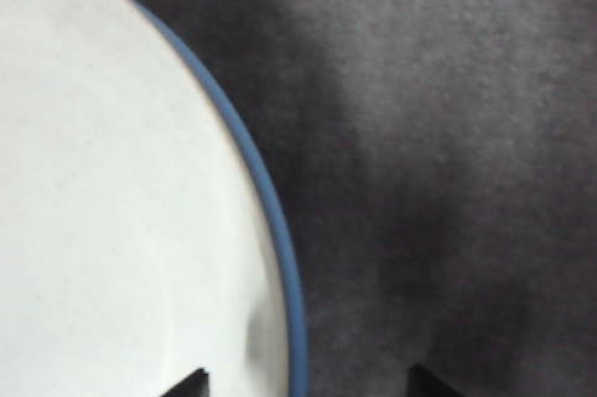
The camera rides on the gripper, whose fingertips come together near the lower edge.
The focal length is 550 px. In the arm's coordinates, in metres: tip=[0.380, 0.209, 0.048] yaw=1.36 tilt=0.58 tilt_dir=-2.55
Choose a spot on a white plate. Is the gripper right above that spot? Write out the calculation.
White plate: at (66, 244)
Spot straight below the gripper: (310, 385)
Error right in the picture ≈ -0.073 m
Error up in the picture ≈ 0.032 m
Picture right, in the arm's axes = (cos(yaw), sin(yaw)) = (cos(1.36), sin(1.36)) = (0.209, 0.978)
Picture up, in the arm's axes = (-sin(yaw), cos(yaw)) = (-0.978, 0.209)
Move = error right × picture right + error up × picture up = -0.073 × (0.209, 0.978) + 0.032 × (-0.978, 0.209) = (-0.047, -0.065) m
New position = tip + move = (0.380, 0.209) + (-0.047, -0.065) = (0.333, 0.144) m
Length of the move = √((-0.047)² + (-0.065)²) = 0.080 m
Lined up (within 0.02 m)? 0.080 ≥ 0.02, so no
